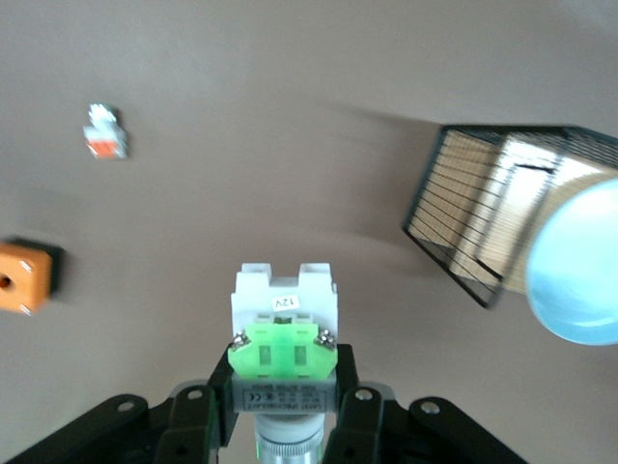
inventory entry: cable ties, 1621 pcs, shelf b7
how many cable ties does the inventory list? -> the inventory lists 1621 pcs of cable ties.
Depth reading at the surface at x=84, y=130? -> 0.495 m.
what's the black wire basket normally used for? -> holding or storing things
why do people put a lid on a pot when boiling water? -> it keeps the heat in so the water boils faster.
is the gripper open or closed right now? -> it's closed around the part it's holding.
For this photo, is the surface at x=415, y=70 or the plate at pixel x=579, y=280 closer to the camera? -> The plate at pixel x=579, y=280.
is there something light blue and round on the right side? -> yes, there is
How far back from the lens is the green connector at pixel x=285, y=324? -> 0.130 m.
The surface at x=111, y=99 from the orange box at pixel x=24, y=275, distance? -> 0.257 m.
